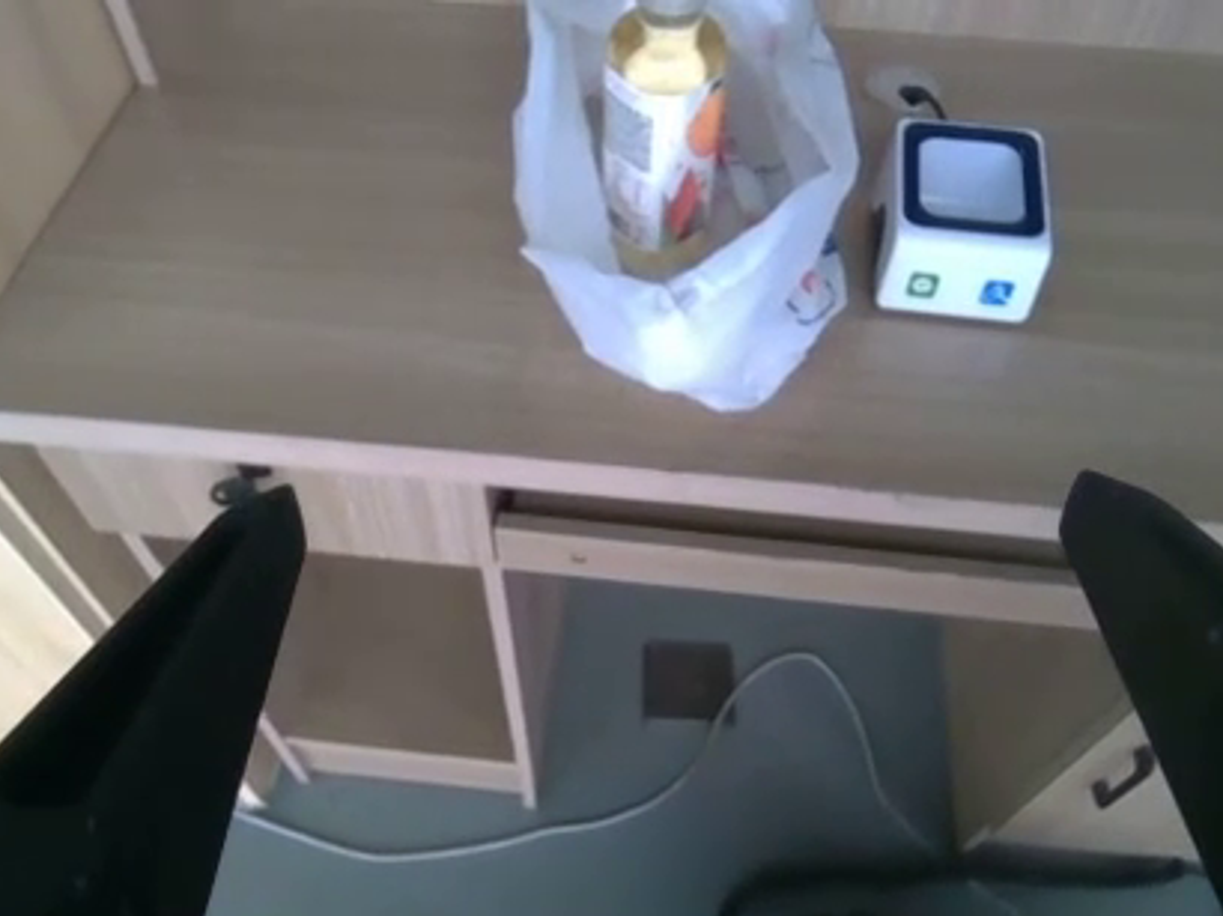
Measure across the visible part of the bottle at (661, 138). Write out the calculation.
Physical size ≈ 6.5 cm
Edge pixels: (604, 138), (720, 138)
Size in the image = 720 - 604 = 116 px
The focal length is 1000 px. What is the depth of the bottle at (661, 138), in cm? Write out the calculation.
Depth = focal length × physical size / size in the image = 1000 × 6.5 / 116 = 56.0 cm
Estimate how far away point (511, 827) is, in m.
1.109
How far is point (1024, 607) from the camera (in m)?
0.620
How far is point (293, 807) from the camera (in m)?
1.128
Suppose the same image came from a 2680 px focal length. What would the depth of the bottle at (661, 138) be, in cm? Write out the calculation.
Depth = focal length × physical size / size in the image = 2680 × 6.5 / 116 = 150.2 cm
